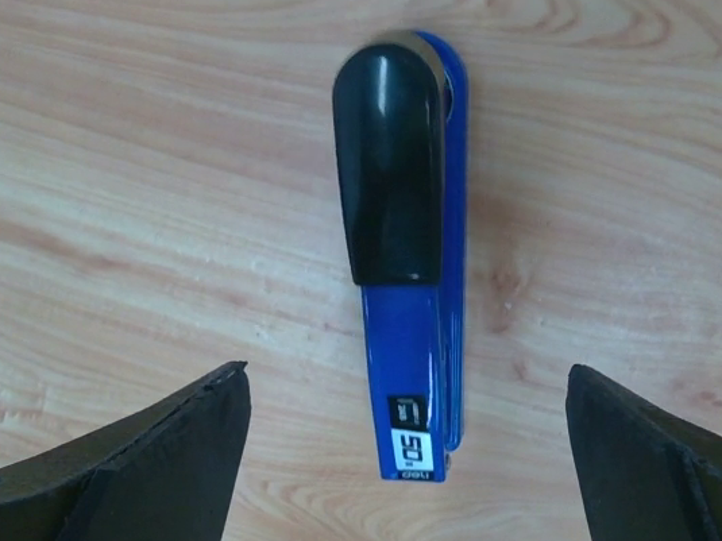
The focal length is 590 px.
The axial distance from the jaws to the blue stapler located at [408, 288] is 30 mm.
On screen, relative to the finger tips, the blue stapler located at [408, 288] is higher.
